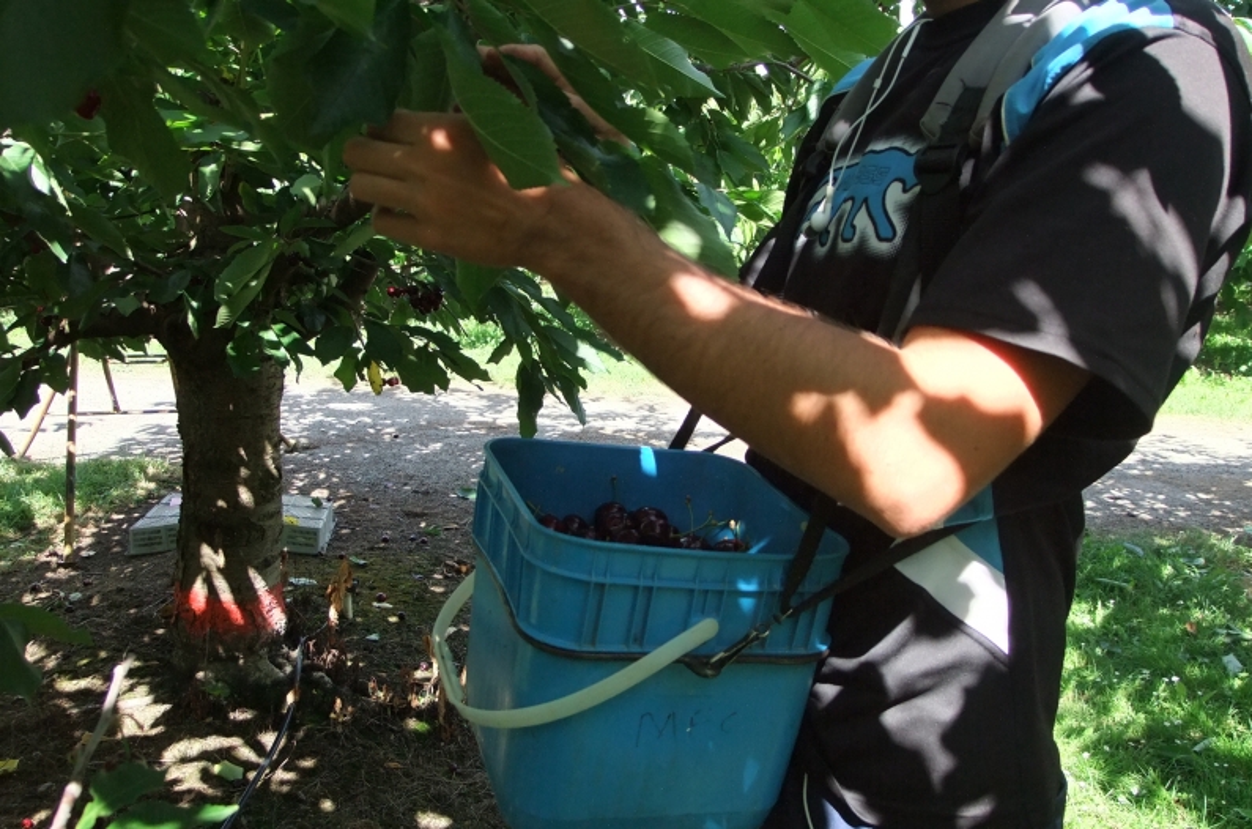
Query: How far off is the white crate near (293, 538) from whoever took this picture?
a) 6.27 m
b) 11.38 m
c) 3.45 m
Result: c)
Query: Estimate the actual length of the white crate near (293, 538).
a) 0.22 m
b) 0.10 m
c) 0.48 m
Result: c)
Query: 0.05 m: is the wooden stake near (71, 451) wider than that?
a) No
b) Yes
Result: a)
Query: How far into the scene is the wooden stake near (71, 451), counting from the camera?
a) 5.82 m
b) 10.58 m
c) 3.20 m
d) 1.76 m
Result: c)
